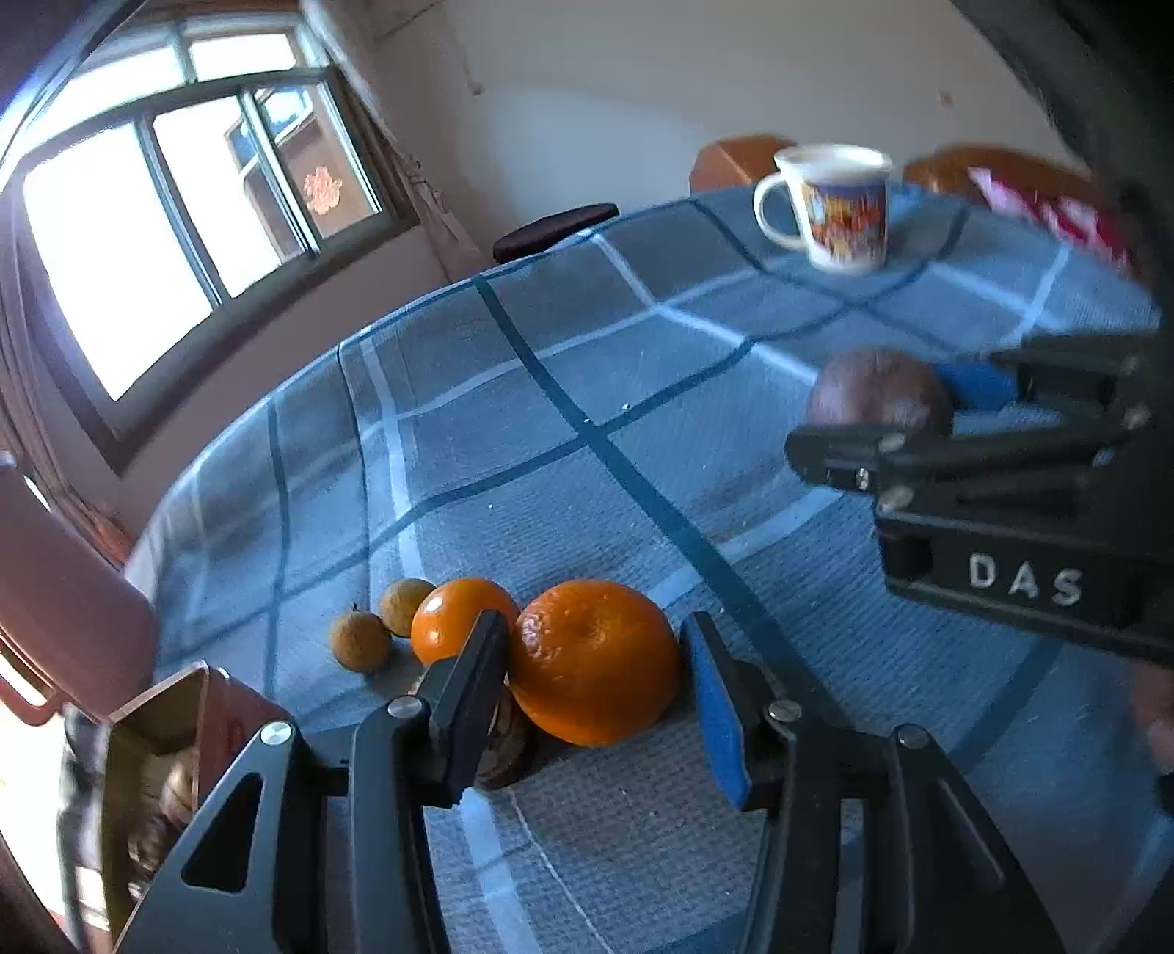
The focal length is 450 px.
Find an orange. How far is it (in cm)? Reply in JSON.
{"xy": [593, 647], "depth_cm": 10.1}
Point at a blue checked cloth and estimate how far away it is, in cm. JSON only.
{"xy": [593, 405], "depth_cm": 24.0}
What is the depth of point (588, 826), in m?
0.100
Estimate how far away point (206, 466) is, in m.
0.289
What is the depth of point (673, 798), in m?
0.099
